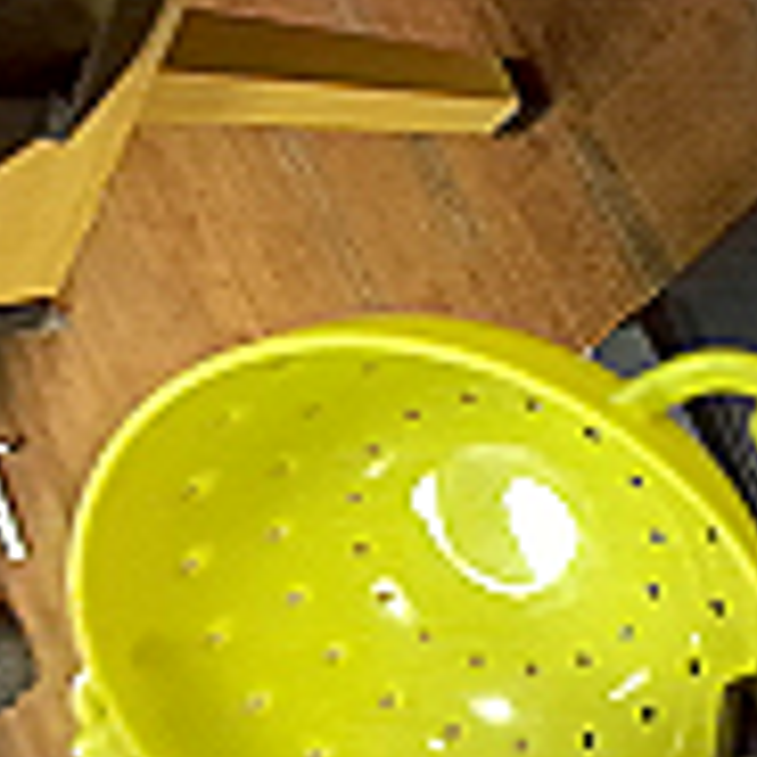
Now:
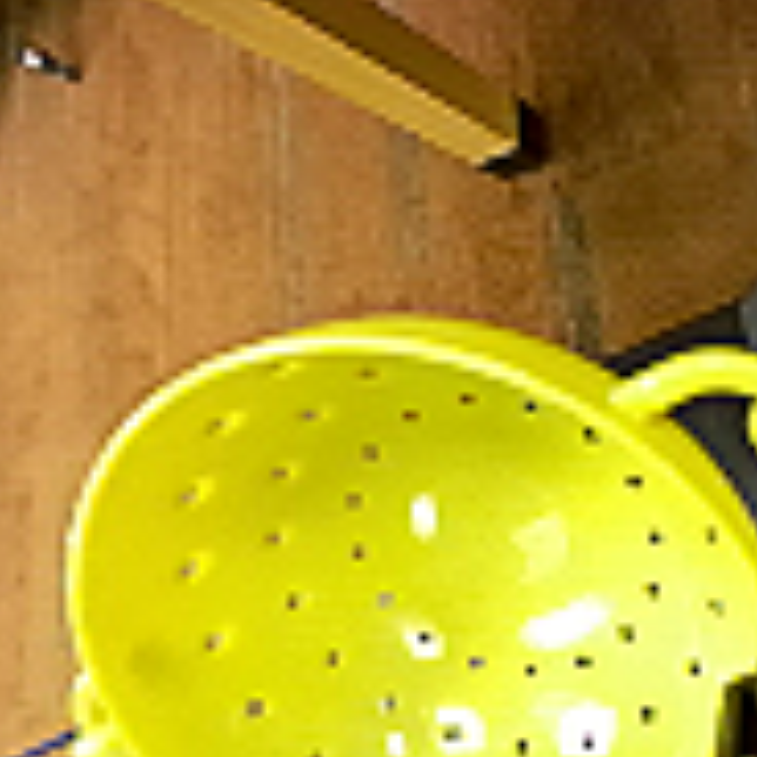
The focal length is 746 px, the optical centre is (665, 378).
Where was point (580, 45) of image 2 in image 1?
out of view
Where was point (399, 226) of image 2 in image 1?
[443, 212]
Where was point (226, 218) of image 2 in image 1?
[289, 259]
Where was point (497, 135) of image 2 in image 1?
[497, 100]
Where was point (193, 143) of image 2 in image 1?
[232, 204]
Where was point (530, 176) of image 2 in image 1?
[542, 123]
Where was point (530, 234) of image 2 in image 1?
[563, 176]
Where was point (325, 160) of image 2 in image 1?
[352, 176]
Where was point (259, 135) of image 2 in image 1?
[285, 175]
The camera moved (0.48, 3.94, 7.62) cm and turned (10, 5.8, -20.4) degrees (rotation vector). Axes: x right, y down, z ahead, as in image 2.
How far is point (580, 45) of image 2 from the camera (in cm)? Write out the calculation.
Match in image 1: out of view, so can't triangulate
Estimated depth ≈ 99.6 cm
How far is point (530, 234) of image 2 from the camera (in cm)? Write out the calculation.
Match in image 1: (563, 176)
Lens distortion: small
Without the rotation = (563, 176) rotated by (-10, -5.8, 20.4) degrees = (544, 271)
Parallax in y = 271 - 234 = 37 px
Pixels from centre = 271 - 378 = -107 px
Depth = (focal length × move down - pixels from centre × move ahead) / parallax = (746 × 3.94 - (-107) × 7.62) / 37 = (2939.24 - (-815.34)) / 37 = 3754.58 / 37 = 101.5 cm
